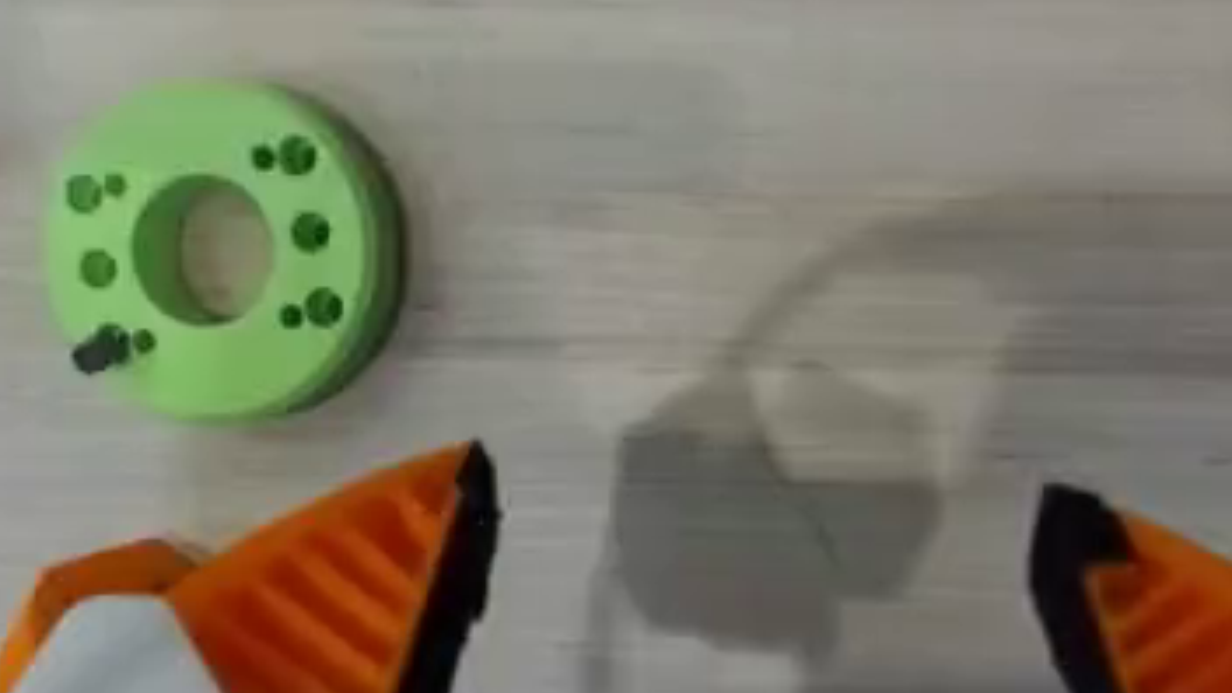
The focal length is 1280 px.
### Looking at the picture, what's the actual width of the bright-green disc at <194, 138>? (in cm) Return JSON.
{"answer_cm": 9.1}

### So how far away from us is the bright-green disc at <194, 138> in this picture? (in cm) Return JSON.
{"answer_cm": 32.0}

